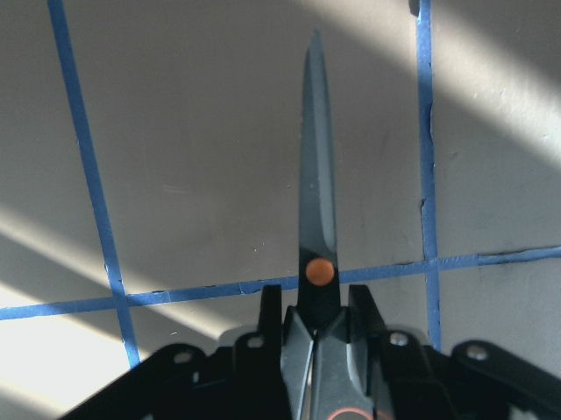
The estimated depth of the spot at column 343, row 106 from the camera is 11.1 in.
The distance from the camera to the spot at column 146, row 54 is 10.6 in.
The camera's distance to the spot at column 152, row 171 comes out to 11.4 in.
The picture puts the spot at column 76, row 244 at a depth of 11.8 in.
